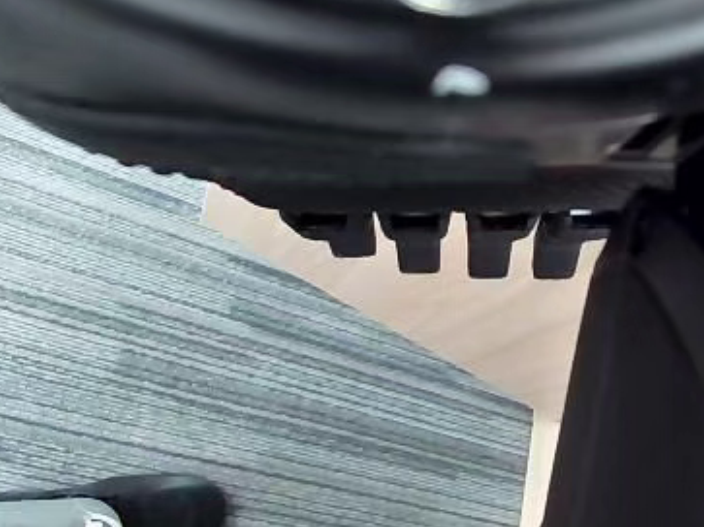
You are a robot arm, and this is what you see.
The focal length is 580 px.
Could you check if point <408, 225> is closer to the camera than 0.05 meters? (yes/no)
No
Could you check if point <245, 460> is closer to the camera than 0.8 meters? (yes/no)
Yes
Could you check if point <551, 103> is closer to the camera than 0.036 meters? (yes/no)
No
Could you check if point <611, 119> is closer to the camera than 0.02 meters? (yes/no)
No
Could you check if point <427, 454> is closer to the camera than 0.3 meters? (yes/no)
No
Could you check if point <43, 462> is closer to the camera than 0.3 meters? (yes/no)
No
